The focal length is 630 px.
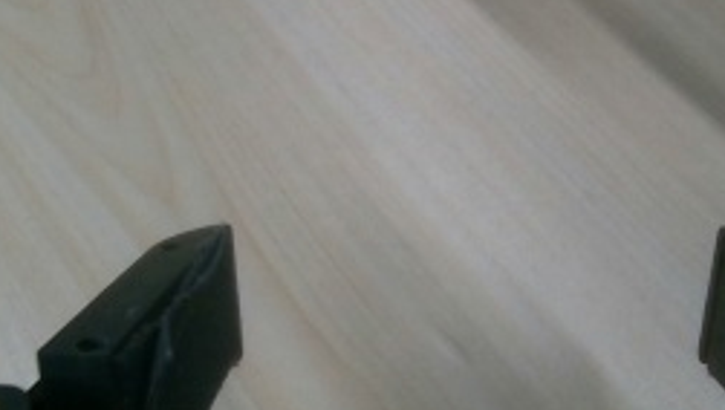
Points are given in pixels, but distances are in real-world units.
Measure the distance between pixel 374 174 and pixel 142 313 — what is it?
0.085 meters

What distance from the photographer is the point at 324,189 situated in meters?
0.151

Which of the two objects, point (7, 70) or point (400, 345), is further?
point (7, 70)

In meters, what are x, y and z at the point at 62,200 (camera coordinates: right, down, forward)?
(-0.072, -0.001, 0.158)

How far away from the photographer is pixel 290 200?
15.1cm

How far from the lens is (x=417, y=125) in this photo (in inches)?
6.12

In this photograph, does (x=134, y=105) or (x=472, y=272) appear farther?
(x=134, y=105)

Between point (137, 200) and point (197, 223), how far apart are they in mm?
17

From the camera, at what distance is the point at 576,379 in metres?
0.127

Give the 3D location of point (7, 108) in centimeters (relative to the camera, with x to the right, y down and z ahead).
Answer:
(-9.2, -2.5, 17.2)

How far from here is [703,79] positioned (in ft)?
0.499

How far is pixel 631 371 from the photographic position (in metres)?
0.126

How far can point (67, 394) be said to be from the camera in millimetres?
66

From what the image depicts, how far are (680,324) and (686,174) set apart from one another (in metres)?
0.036

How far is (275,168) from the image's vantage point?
0.508 feet

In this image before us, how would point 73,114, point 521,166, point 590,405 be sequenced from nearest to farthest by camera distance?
point 590,405, point 521,166, point 73,114

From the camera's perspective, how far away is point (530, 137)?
151 mm

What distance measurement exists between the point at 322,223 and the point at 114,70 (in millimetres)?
74

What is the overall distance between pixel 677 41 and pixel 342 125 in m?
0.089

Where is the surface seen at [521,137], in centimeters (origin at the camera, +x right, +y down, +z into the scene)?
(3.9, -1.7, 15.1)

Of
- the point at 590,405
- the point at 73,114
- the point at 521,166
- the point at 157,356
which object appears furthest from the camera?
the point at 73,114
